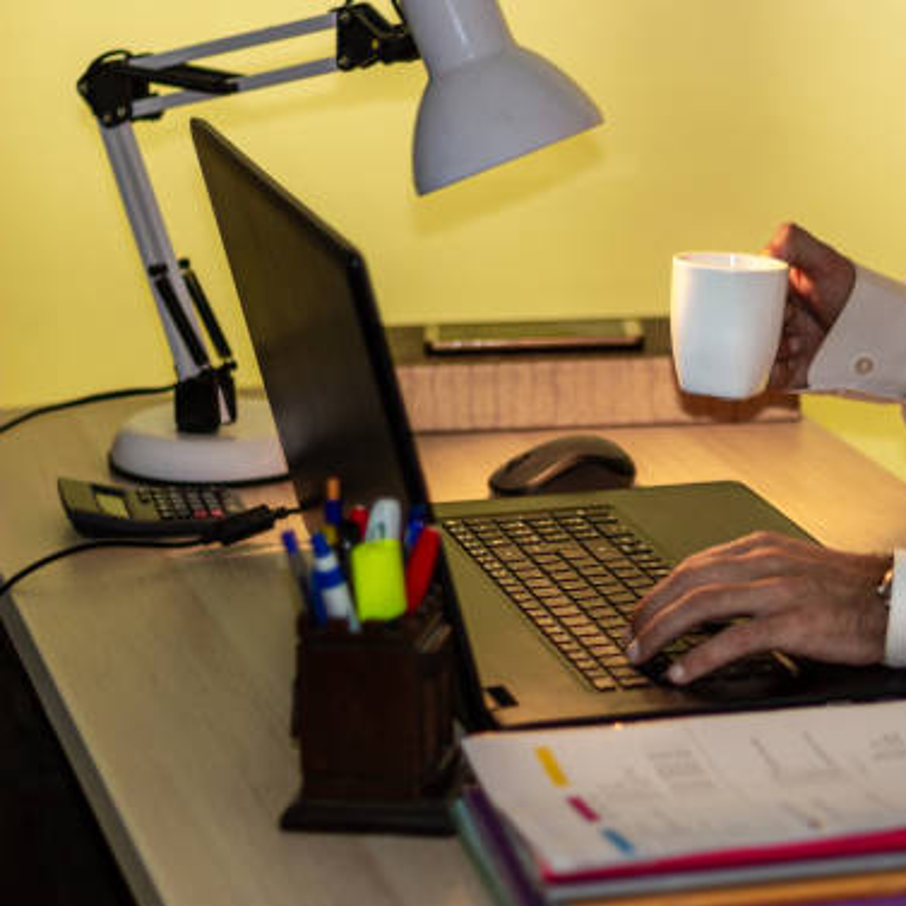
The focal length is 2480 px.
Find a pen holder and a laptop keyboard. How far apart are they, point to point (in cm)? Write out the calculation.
Pen holder: at (376, 726), depth ≈ 122.1 cm
Laptop keyboard: at (589, 592), depth ≈ 146.3 cm
Offset in the image plane ≈ 10.6 cm
Depth offset = 146.3 − 122.1 = 24.2 cm
Straight-line distance = √(offset in the image plane² + depth offset²) = √(10.6² + 24.2²) = 26.4 cm
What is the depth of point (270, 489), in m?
1.71
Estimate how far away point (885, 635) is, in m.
1.38
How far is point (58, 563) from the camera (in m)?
1.54
